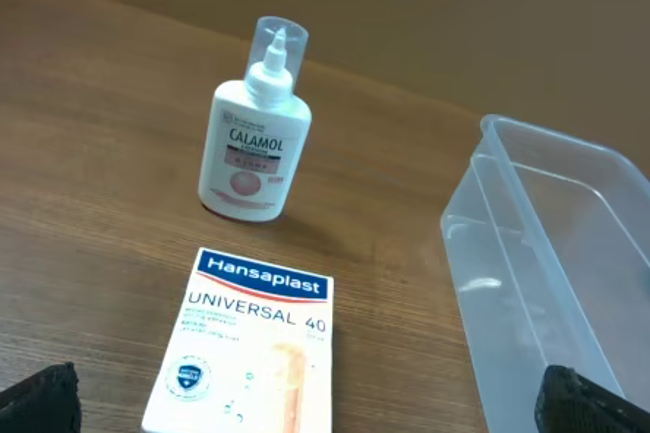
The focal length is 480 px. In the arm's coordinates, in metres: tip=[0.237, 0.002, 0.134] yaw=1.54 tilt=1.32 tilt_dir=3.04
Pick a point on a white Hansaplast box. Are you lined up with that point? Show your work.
White Hansaplast box: pixel (237, 413)
Where the gripper would land if lowered vertically: below the image
Gap right in the image ~ 0.000 m
Gap up in the image ~ 0.051 m
Image right, in the arm's axes = (cos(yaw), sin(yaw)) = (cos(1.54), sin(1.54)) = (0.031, 1.000)
Image up, in the arm's axes = (-sin(yaw), cos(yaw)) = (-1.000, 0.031)
Move = gap right * image right + gap up * image up = 0.000 * (0.031, 1.000) + 0.051 * (-1.000, 0.031) = (-0.051, 0.002) m
Target = tip + move = (0.237, 0.002) + (-0.051, 0.002) = (0.186, 0.004) m
Distance to move = sqrt((-0.051)**2 + 0.002**2) = 0.051 m
Lined up (within 0.02 m)? 0.051 >= 0.02, so no
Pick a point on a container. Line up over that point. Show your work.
Container: pixel (576, 250)
Where the gripper would land if lowered vertically: below the image
Gap right in the image ~ 0.261 m
Gap up in the image ~ 0.231 m
Image right, in the arm's axes = (cos(yaw), sin(yaw)) = (cos(1.54), sin(1.54)) = (0.031, 1.000)
Image up, in the arm's axes = (-sin(yaw), cos(yaw)) = (-1.000, 0.031)
Move = gap right * image right + gap up * image up = 0.261 * (0.031, 1.000) + 0.231 * (-1.000, 0.031) = (-0.223, 0.268) m
Target = tip + move = (0.237, 0.002) + (-0.223, 0.268) = (0.014, 0.270) m
Distance to move = sqrt((-0.223)**2 + 0.268**2) = 0.349 m
Lined up before moving (within 0.02 m)? 0.349 >= 0.02, so no
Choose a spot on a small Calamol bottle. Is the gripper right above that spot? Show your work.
Small Calamol bottle: pixel (259, 117)
Where the gripper would land if lowered vertically: below the image
Gap right in the image ~ -0.015 m
Gap up in the image ~ 0.209 m
Image right, in the arm's axes = (cos(yaw), sin(yaw)) = (cos(1.54), sin(1.54)) = (0.031, 1.000)
Image up, in the arm's axes = (-sin(yaw), cos(yaw)) = (-1.000, 0.031)
Move = gap right * image right + gap up * image up = -0.015 * (0.031, 1.000) + 0.209 * (-1.000, 0.031) = (-0.209, -0.009) m
Target = tip + move = (0.237, 0.002) + (-0.209, -0.009) = (0.028, -0.007) m
Distance to move = sqrt((-0.209)**2 + (-0.009)**2) = 0.209 m
Lined up (within 0.02 m)? 0.209 >= 0.02, so no
